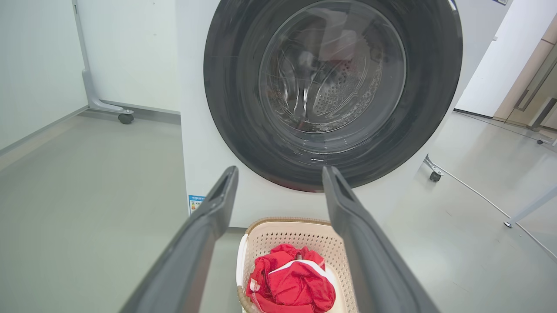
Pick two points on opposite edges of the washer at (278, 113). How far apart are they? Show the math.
True span ≈ 58.0 cm
Opposite edges: (181, 113), (447, 113)
Span in the image = 447 - 181 = 266 px
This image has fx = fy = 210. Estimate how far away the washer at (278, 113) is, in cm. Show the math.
Depth = focal length * true span / span in the image = 210 * 58.0 / 266 = 45.8 cm
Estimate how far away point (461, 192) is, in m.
1.213
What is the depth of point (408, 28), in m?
0.370
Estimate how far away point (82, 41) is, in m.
1.017
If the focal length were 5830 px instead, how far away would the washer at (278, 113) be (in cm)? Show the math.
Depth = focal length * true span / span in the image = 5830 * 58.0 / 266 = 1271.2 cm
